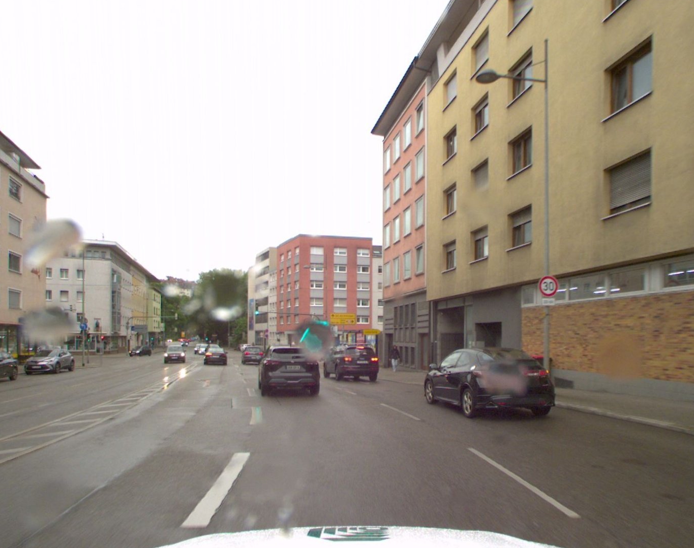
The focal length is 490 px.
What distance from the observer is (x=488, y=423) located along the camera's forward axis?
9.03 metres

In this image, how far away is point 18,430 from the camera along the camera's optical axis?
8826mm

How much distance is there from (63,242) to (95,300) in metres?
8.54

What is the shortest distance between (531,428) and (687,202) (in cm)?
685

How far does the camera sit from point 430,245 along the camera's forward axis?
90.3 ft

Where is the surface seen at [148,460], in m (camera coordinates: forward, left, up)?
(6.30, 2.66, -2.47)

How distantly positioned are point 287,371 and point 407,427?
20.1ft

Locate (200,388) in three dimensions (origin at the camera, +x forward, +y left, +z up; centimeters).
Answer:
(1763, 540, -417)

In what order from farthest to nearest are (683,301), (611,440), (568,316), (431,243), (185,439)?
(431,243) > (568,316) > (683,301) > (185,439) > (611,440)

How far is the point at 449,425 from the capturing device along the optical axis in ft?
29.5

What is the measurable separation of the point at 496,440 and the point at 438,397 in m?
4.52

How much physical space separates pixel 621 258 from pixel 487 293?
8376 millimetres

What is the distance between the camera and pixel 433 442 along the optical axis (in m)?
7.42

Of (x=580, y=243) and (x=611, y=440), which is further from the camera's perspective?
(x=580, y=243)

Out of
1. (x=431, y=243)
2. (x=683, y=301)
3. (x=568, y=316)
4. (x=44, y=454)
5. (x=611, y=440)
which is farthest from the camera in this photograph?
(x=431, y=243)

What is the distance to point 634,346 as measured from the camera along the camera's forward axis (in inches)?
519

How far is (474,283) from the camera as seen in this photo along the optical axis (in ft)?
71.8

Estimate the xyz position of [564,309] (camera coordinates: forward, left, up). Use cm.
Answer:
(1630, -713, -120)

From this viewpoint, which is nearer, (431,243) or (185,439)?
(185,439)

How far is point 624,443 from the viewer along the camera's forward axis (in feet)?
23.6

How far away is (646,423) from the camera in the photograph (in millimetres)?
8755

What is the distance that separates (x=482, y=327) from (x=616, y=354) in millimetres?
8946

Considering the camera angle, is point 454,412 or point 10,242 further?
point 10,242
